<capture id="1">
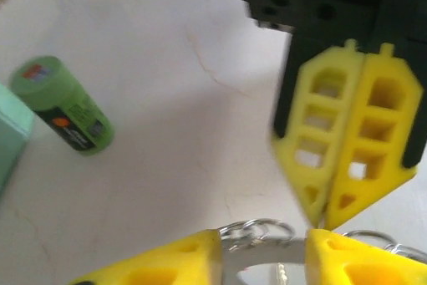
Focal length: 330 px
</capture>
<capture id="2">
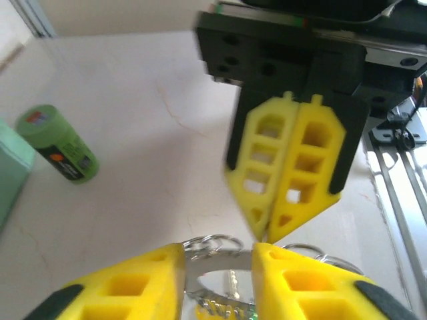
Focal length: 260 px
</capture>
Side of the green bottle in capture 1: left.
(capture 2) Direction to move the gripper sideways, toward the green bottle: left.
